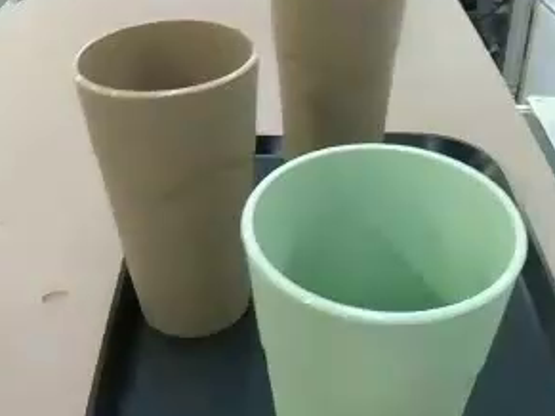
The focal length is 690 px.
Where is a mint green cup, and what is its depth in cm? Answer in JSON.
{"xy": [386, 252], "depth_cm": 26.3}
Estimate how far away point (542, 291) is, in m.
0.410
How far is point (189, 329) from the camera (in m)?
0.373
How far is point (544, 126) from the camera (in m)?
0.833
